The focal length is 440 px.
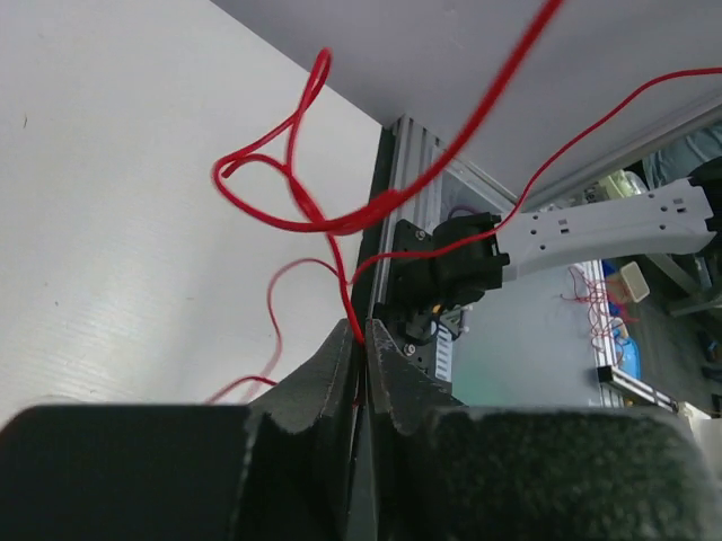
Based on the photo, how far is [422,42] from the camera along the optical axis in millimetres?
611

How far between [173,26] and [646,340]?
325.5 centimetres

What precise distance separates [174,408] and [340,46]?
2.248ft

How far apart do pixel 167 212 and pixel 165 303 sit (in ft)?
0.294

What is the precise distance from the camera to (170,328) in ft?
1.249

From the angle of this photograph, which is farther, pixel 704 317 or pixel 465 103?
pixel 704 317

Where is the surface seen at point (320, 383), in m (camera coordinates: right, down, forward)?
(-0.009, 0.022, 0.090)

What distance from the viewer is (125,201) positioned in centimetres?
39.4

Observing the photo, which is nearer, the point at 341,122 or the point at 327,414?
the point at 327,414

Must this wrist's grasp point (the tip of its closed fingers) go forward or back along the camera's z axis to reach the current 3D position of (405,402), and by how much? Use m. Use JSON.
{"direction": "back", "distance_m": 0.071}

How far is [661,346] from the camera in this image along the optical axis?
3.021m

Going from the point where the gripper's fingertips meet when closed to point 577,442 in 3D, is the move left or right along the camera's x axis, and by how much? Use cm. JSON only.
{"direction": "right", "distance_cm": 1.7}

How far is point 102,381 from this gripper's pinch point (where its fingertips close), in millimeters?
279

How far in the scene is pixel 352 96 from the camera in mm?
694

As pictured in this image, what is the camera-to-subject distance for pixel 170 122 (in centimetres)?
45.0

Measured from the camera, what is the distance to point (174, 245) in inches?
16.06

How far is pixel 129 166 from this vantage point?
0.406 m

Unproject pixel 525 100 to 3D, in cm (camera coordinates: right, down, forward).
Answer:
(24.4, -26.7, 66.5)

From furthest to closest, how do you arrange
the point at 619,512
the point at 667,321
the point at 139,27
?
the point at 667,321 → the point at 139,27 → the point at 619,512

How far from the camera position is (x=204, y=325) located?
15.73 inches

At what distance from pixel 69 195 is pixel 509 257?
0.406 metres

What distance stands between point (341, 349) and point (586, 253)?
40.3cm

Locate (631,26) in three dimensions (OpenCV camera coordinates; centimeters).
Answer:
(33.9, -31.9, 55.6)

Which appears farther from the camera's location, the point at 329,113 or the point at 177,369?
the point at 329,113

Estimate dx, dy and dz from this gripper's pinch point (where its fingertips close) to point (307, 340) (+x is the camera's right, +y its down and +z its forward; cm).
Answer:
(-5.7, 4.9, 31.2)

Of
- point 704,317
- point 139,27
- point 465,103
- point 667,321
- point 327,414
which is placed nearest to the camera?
point 327,414

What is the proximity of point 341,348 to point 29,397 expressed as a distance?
30.6 cm
